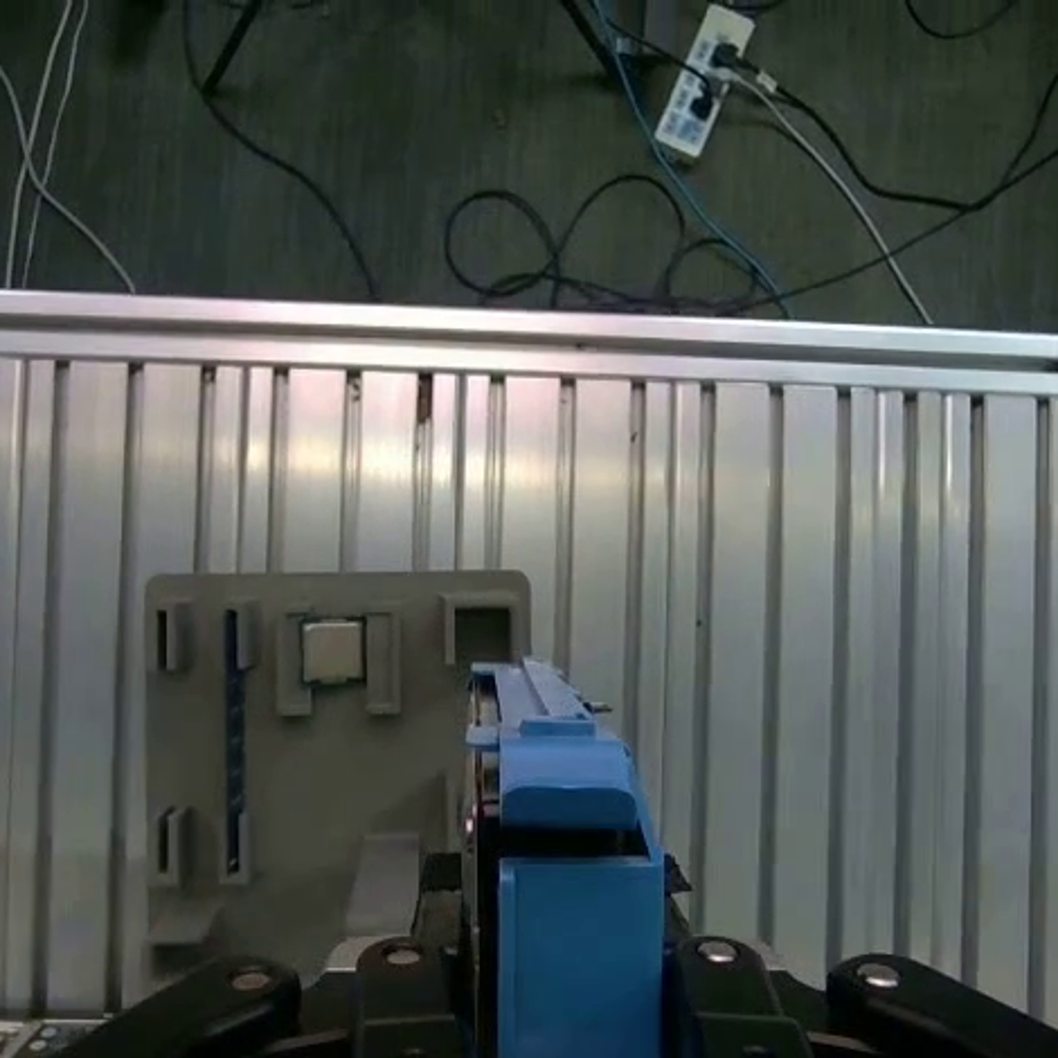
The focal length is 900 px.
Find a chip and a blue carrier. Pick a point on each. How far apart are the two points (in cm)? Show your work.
Chip: pixel (334, 651), depth ≈ 47.6 cm
Blue carrier: pixel (572, 899), depth ≈ 11.2 cm
Offset across the image ≈ 9.2 cm
Depth offset = 47.6 - 11.2 = 36.4 cm
Straight-line distance = √(offset across the image² + depth offset²) = √(9.2² + 36.4²) = 37.5 cm
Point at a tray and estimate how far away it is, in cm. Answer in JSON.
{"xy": [347, 777], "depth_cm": 48.2}
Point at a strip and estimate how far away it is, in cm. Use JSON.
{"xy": [239, 743], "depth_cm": 47.6}
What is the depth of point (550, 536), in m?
0.501
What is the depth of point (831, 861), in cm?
50.6
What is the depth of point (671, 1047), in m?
0.108
